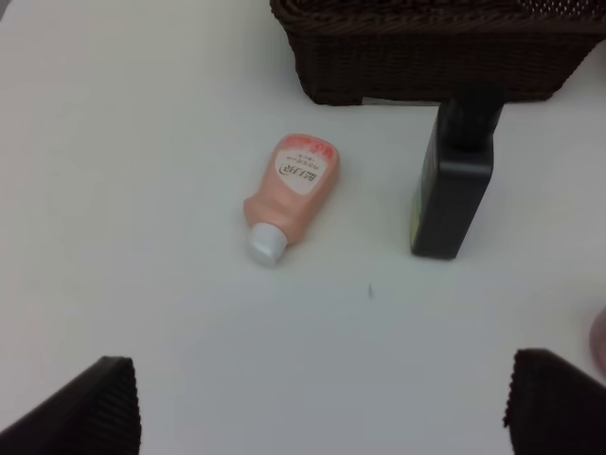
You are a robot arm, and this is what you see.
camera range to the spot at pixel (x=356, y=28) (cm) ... 43.9
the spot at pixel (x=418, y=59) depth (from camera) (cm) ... 47.9
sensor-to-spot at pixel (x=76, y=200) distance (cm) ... 45.4
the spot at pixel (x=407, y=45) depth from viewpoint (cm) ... 46.5
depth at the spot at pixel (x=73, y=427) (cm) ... 9.2
